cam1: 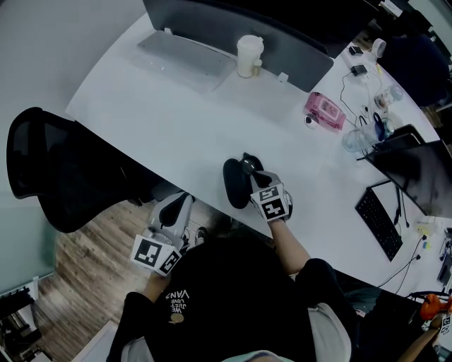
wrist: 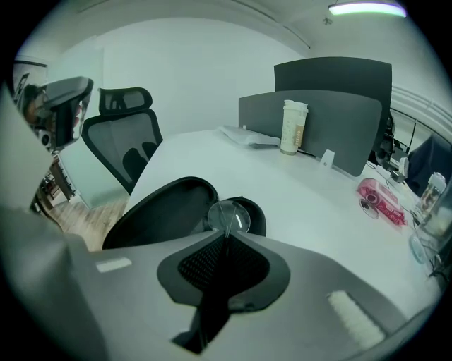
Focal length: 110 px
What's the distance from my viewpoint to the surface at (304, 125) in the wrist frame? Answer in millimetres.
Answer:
335
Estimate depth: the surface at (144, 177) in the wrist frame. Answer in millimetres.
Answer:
251
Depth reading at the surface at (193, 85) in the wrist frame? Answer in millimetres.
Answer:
1071
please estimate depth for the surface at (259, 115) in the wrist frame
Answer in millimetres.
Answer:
553
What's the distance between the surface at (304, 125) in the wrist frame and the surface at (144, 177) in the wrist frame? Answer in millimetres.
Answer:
574
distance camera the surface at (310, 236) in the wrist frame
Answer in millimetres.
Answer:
115
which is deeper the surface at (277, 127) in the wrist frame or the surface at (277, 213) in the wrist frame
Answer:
surface at (277, 127) in the wrist frame
